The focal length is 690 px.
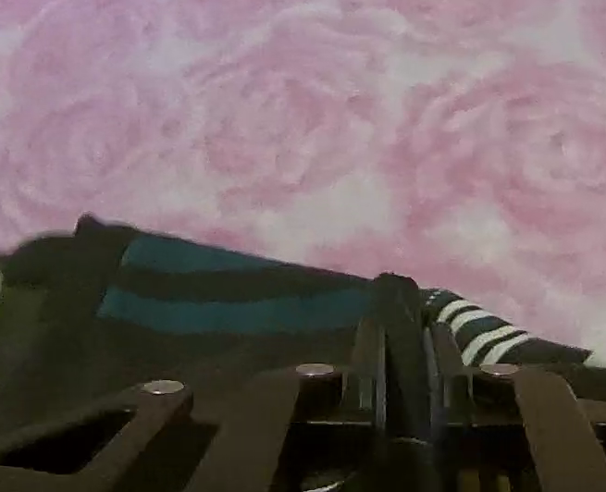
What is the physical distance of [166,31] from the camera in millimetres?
376

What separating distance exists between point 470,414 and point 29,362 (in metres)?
0.15

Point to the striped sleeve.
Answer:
(487, 335)

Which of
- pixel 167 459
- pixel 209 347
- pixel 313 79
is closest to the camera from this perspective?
pixel 167 459

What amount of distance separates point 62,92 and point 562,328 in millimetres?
295

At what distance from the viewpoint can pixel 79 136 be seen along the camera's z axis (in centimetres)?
33.0

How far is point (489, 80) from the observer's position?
27.0 centimetres

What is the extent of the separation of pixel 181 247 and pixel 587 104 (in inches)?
6.26

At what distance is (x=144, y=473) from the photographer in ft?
0.25

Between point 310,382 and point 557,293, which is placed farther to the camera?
point 557,293

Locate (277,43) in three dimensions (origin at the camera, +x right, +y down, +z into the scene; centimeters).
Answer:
(-1.4, -10.0, 33.5)

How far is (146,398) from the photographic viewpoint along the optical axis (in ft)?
0.30

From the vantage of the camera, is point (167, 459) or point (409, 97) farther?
point (409, 97)

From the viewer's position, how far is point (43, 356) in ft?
0.66

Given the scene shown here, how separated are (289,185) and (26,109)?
0.634 feet

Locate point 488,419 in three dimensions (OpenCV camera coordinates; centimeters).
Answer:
(2.5, 2.5, 9.2)

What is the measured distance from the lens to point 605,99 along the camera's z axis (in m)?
0.24

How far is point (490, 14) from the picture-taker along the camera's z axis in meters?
0.30

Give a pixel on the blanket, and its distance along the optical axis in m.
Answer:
(588, 90), 0.250 m
